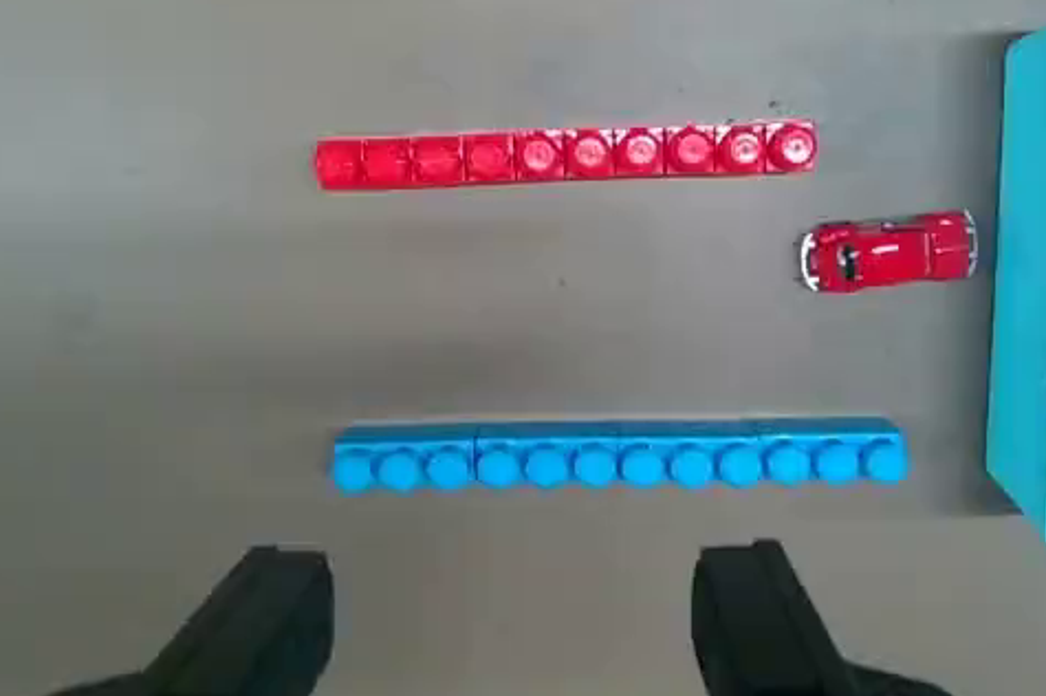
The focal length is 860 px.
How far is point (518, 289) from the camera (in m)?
0.582
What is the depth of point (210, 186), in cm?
57.5
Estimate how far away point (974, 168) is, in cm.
56.1
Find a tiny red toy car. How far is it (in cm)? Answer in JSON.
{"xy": [844, 258], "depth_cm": 54.1}
